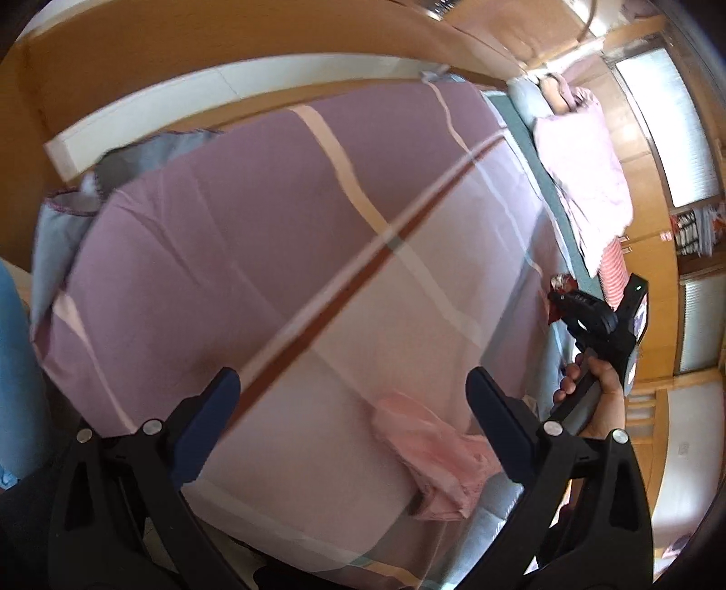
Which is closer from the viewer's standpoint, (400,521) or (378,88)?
(400,521)

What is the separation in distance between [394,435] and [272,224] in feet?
0.501

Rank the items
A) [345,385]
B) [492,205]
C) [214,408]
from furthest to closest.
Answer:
[492,205] → [345,385] → [214,408]

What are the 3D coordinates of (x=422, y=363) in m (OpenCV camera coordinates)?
(0.051, 0.052, 0.193)

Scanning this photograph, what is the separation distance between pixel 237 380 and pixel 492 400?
0.323 ft

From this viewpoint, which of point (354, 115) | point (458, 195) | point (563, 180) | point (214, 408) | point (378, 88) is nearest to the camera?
point (214, 408)

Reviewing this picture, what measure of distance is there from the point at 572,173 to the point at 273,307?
2.533 ft

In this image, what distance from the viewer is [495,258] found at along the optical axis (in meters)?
0.276

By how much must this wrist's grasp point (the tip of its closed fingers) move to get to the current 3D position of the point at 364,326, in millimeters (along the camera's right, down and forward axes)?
(8, -14, 41)

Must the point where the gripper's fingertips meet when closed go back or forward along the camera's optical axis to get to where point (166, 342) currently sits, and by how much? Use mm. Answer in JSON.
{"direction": "back", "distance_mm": 22}

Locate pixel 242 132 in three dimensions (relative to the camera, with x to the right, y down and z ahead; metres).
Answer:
(-0.061, -0.089, 0.128)

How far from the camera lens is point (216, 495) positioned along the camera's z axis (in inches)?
4.17

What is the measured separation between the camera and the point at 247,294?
13.5 cm

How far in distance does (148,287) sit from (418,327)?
0.172 metres

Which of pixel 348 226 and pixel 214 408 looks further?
pixel 348 226

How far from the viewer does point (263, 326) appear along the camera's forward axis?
13.8 cm

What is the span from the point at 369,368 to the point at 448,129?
0.923ft

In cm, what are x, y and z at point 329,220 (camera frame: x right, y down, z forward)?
(-1.4, -4.4, 16.8)

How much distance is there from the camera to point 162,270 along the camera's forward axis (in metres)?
0.108

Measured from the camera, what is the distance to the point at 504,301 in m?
0.273

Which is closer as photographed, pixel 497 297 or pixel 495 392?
pixel 495 392

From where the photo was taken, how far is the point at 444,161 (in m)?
0.255

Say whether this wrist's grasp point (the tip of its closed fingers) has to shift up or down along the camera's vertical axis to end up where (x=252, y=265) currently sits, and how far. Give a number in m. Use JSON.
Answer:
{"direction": "up", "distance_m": 0.048}

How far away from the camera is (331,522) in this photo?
0.135 meters

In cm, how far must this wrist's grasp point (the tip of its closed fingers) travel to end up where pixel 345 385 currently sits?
3.5

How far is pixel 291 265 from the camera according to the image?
151 mm

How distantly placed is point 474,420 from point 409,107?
0.303 meters
